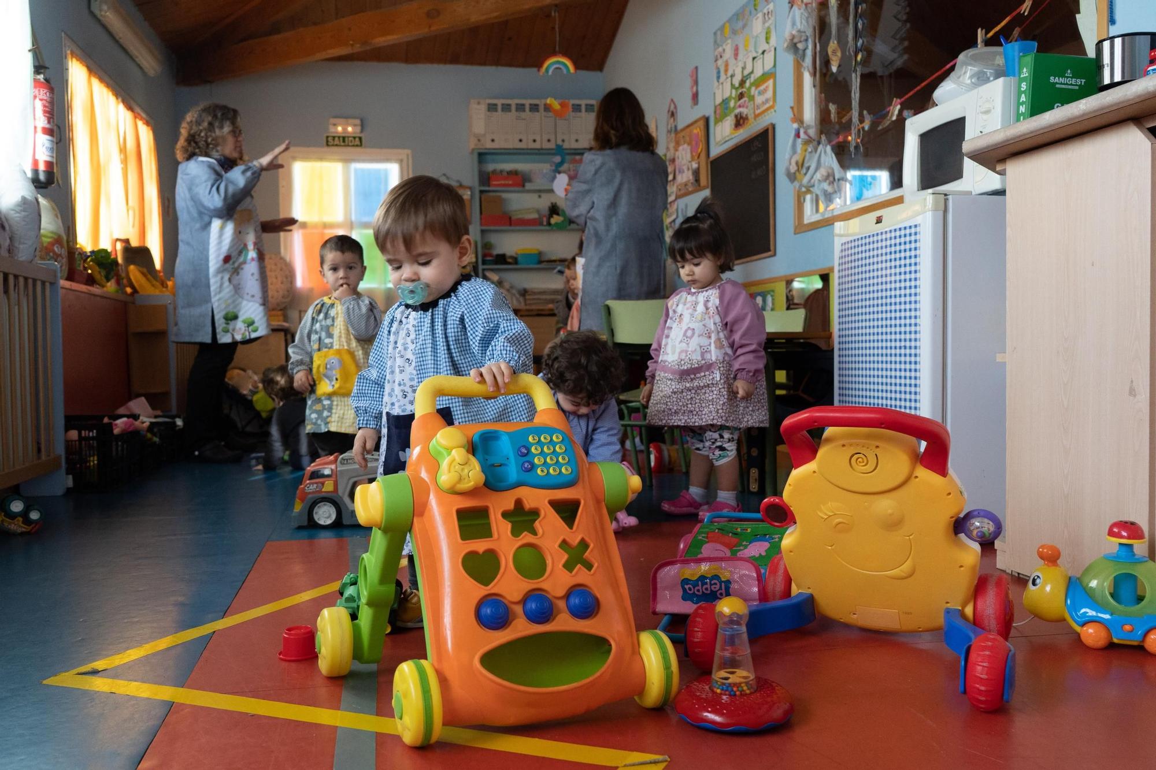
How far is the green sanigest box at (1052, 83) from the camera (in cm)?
213.3
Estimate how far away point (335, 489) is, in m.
2.936
